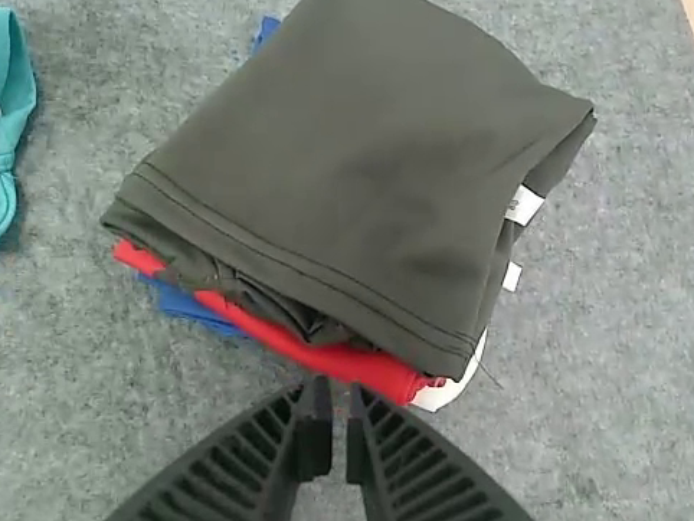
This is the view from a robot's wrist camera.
Q1. What is the distance between the camera and the spot at column 297, row 121, in centimeters?
A1. 28 cm

Q2. closer one? the spot at column 138, row 53 / the spot at column 241, row 251
A2. the spot at column 241, row 251

Q3. Does the spot at column 5, row 284 fall at a range of less than 60 cm from the camera? Return a boolean.
A3. true

Q4. I want to know how far the spot at column 323, row 455 is from the camera. (Unit: centimeters)
A4. 12 cm

Q5. Along the viewing direction, how far away is the spot at column 313, row 468, in centimeters?
A5. 12 cm

Q6. Distance of the spot at column 357, row 36 from the lens, in centimeters?
A6. 29 cm

